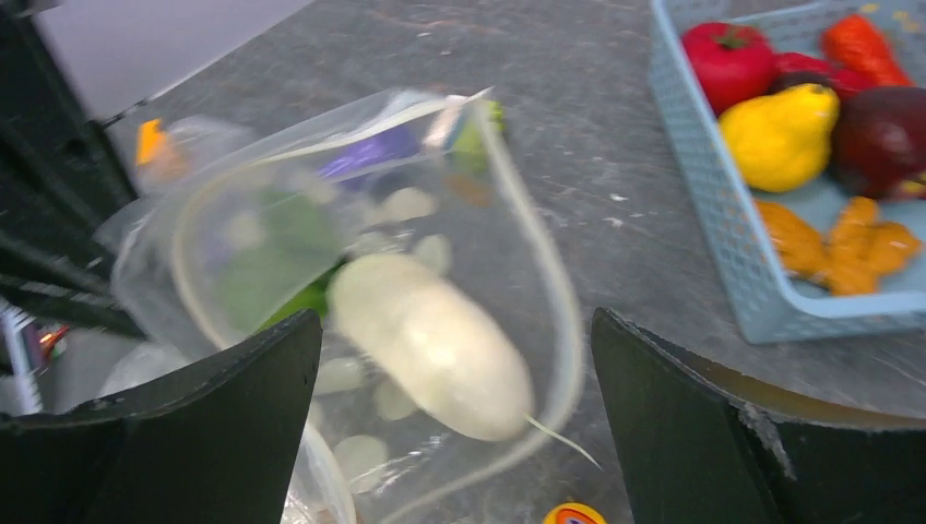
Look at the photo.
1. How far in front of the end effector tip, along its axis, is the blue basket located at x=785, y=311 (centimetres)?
Approximately 6.1 centimetres.
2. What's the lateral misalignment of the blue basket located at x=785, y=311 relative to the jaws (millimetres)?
181 millimetres right, roughly.
